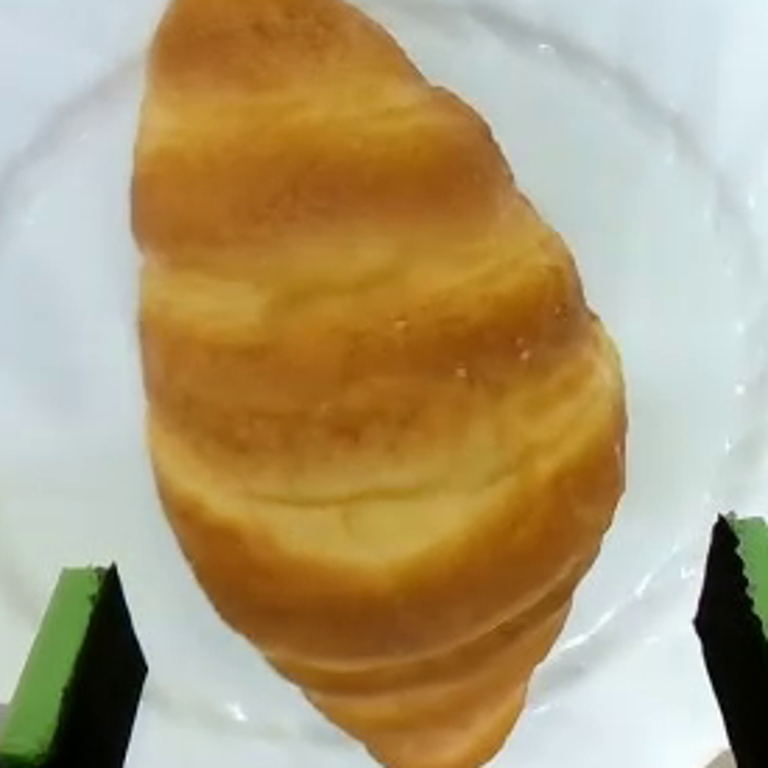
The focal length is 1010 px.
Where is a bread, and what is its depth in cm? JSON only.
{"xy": [384, 386], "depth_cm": 12.2}
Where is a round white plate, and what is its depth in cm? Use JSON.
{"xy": [688, 68], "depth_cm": 14.2}
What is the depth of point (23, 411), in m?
0.16
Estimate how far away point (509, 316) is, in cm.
12.7
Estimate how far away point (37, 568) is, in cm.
17.1
